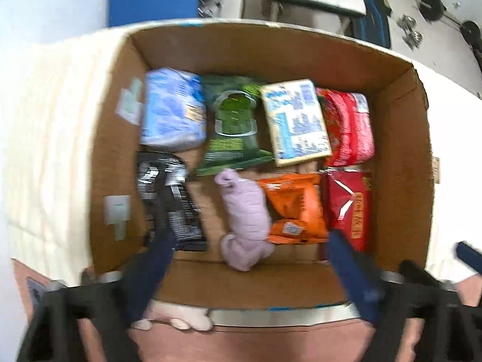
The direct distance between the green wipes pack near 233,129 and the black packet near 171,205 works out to 4.2 inches.
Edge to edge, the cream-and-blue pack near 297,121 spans 2.4 inches.
